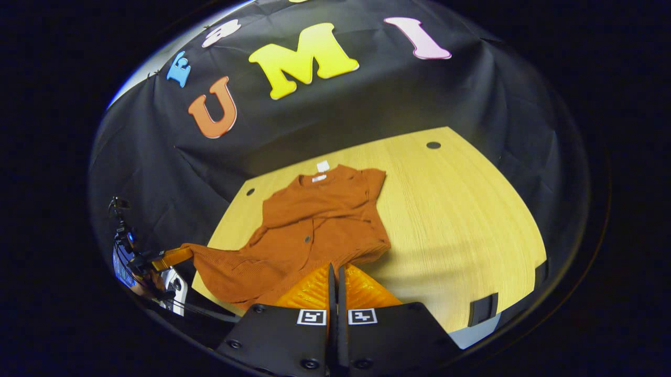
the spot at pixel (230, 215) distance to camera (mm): 671
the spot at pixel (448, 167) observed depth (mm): 419
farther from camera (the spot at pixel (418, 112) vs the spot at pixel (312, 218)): spot at pixel (418, 112)
